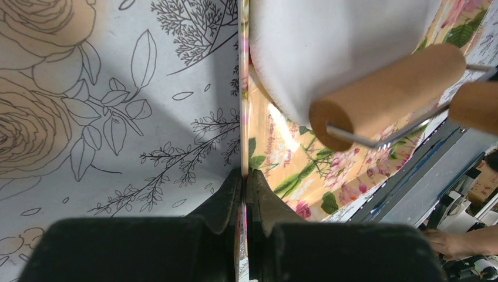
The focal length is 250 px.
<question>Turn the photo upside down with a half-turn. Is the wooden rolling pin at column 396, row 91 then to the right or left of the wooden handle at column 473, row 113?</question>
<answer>right</answer>
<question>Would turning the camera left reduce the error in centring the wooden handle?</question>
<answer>no</answer>
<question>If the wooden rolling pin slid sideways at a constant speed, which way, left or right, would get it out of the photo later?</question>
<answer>left</answer>
